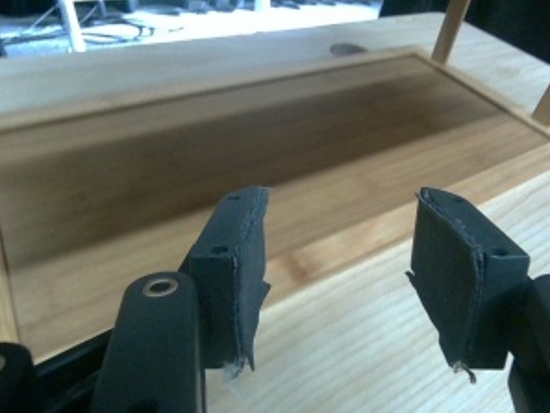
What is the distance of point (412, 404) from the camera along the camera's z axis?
18.4cm

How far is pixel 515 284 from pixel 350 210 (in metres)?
0.198

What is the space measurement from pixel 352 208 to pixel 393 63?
0.247 meters

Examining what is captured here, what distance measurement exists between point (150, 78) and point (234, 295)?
0.347m

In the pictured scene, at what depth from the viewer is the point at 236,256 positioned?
7.7 cm

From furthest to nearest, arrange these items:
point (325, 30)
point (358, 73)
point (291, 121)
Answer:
point (325, 30) → point (358, 73) → point (291, 121)

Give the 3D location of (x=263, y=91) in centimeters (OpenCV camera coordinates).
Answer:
(-1.0, -10.5, 37.0)

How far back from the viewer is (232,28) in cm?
199.9

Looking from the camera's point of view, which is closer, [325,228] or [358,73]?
[325,228]

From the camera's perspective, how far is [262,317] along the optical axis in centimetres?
21.2

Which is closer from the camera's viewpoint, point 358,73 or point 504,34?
point 358,73

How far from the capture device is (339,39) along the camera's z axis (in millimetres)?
487

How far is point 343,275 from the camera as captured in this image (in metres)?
0.235

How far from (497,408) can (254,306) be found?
163 millimetres

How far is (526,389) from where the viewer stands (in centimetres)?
6.5

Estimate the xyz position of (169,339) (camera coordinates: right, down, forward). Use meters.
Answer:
(-0.016, 0.020, 0.061)

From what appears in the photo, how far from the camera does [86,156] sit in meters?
0.286

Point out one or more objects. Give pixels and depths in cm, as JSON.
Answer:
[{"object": "lowest shelf", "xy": [217, 171], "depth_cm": 28.7}]
